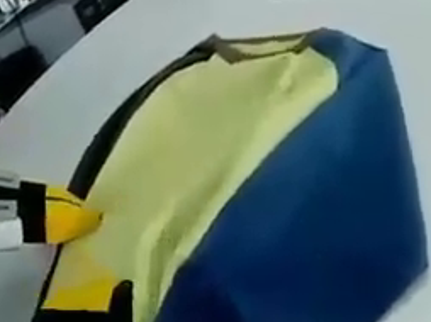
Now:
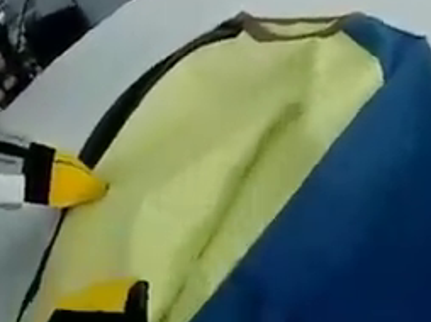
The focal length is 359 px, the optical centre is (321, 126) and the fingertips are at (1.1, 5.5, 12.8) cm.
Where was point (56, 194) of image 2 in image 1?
[52, 230]
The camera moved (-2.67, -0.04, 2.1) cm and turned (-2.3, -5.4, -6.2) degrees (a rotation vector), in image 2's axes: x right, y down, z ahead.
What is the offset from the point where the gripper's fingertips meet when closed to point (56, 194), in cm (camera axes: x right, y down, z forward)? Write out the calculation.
In image 1: (52, 230)
Lens distortion: too large to triangulate
Depth by eye ≈ 20.0 cm
Right of the camera ≈ -18.8 cm
Down from the camera ≈ 4.8 cm
Offset = (right, down, depth) - fingertips = (-18.8, 4.8, 20.0) - (1.1, 5.5, 12.8) = (-19.9, -0.7, 7.2) cm
If I closed now, would that point be between the fingertips? no
